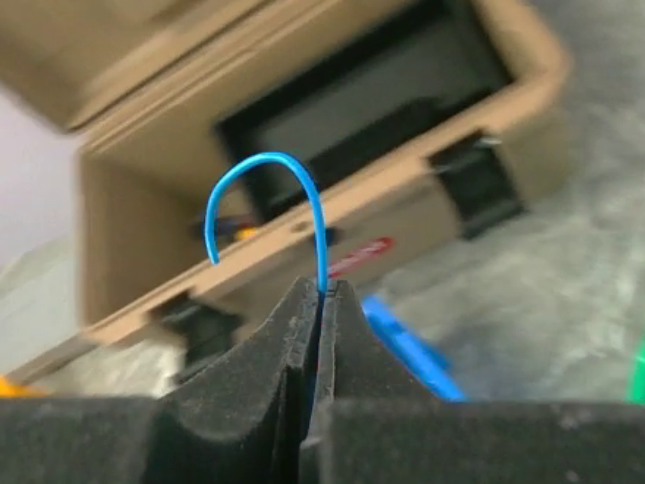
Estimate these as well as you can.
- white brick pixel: White brick not visible.
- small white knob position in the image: No small white knob visible.
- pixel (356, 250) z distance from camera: 557 millimetres.
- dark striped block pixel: Dark striped block not visible.
